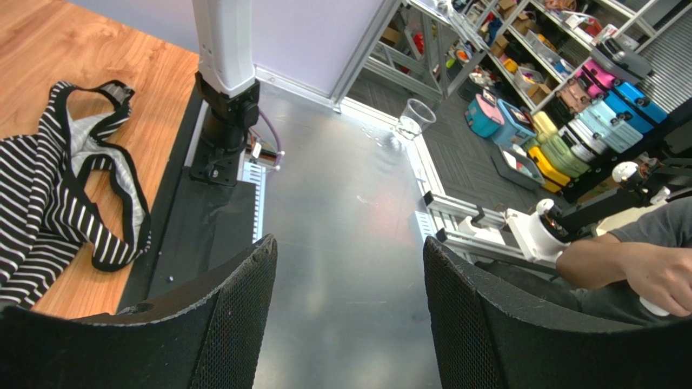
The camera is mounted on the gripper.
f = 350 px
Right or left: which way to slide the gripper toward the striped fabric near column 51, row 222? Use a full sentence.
In the photo, the striped fabric is found to the left of the gripper.
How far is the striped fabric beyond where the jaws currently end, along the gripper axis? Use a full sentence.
Ignoring sideways offset, the striped fabric is ahead of the fingertips along the gripper's axis by 13.4 cm.
